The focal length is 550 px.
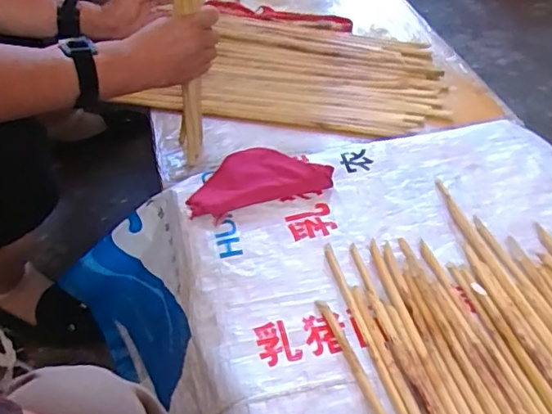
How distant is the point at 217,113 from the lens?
2.806ft

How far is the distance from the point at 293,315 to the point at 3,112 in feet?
1.154

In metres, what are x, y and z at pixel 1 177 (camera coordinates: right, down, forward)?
(-0.286, -0.030, 0.561)

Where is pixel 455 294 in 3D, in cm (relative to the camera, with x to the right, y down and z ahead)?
(17.3, 8.4, 54.6)

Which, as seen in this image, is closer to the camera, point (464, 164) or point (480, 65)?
point (464, 164)

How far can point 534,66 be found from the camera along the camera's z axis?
1.319 metres

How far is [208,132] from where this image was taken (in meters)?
0.822

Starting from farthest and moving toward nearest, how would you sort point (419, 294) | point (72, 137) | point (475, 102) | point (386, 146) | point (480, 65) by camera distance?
point (480, 65), point (72, 137), point (475, 102), point (386, 146), point (419, 294)

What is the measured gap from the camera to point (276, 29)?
101.7cm

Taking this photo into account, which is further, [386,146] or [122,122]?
[122,122]

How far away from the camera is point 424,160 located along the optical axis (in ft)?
2.245

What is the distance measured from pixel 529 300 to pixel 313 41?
603mm

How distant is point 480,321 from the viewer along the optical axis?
20.62 inches

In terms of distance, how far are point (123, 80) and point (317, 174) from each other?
0.797 ft

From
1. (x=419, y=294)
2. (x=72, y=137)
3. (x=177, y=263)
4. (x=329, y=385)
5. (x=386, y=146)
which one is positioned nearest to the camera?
(x=329, y=385)

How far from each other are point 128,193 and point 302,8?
1.687 feet

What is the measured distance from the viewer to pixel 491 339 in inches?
20.10

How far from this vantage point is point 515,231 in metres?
0.610

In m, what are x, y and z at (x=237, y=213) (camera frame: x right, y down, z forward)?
(-0.044, 0.007, 0.625)

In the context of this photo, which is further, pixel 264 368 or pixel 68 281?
pixel 68 281

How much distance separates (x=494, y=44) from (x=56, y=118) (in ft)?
3.414

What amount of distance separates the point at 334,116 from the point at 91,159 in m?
0.574

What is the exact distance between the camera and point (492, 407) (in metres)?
0.465
